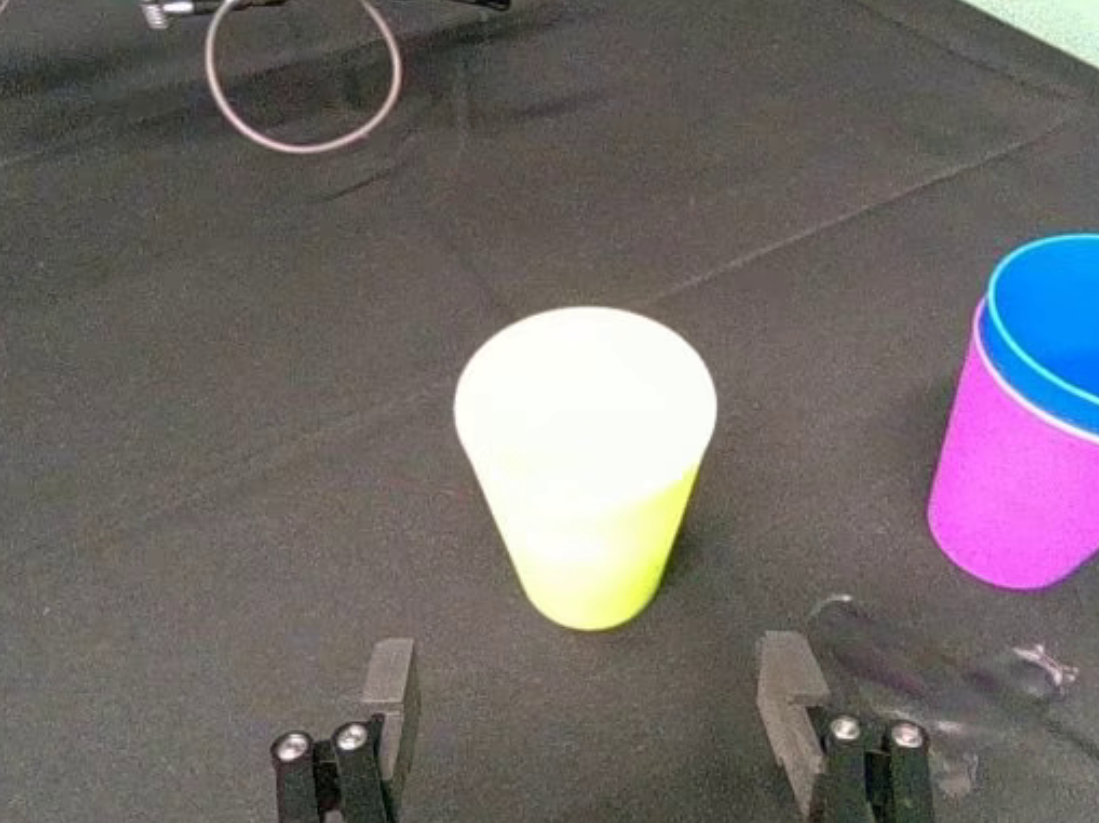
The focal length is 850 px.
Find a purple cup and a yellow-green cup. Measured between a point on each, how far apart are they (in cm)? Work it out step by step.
Purple cup: pixel (1033, 493), depth: about 21.7 cm
Yellow-green cup: pixel (558, 387), depth: about 22.8 cm
Offset in the image plane: about 12.5 cm
Depth offset = 22.8 - 21.7 = 1.1 cm
Straight-line distance = sqrt(offset in the image plane^2 + depth offset^2) = sqrt(12.5^2 + 1.1^2) = 12.5 cm
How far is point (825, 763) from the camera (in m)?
0.15
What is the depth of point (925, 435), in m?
0.30
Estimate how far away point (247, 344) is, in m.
0.35
